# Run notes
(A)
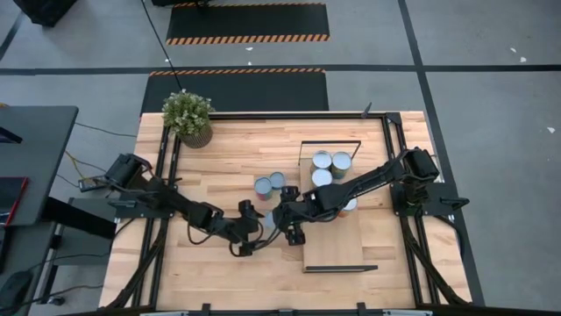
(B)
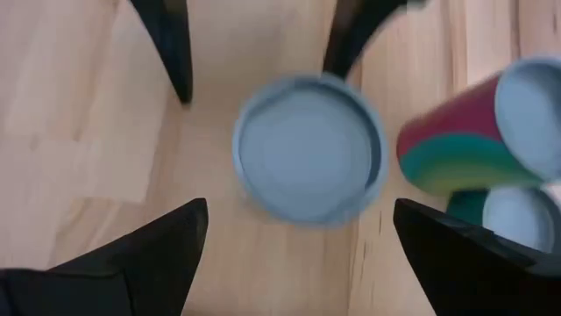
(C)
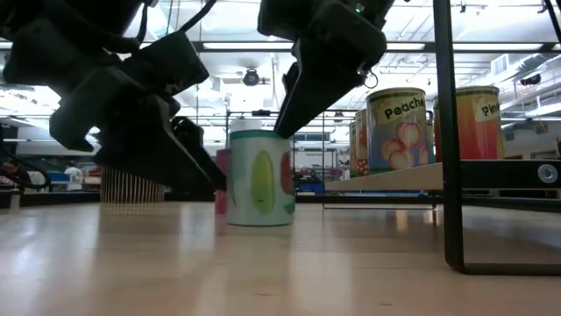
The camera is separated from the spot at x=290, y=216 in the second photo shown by 0.113 metres.
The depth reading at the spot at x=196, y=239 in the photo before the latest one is 0.093 metres.
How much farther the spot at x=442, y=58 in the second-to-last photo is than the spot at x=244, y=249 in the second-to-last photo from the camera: 0.052 metres.
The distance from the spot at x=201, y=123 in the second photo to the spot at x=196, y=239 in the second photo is 0.117 metres.
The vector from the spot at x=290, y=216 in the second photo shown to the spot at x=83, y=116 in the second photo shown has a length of 0.157 metres.
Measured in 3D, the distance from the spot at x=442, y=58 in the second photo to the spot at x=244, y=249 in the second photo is 0.220 metres.
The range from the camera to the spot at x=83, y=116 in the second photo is 0.183 metres.
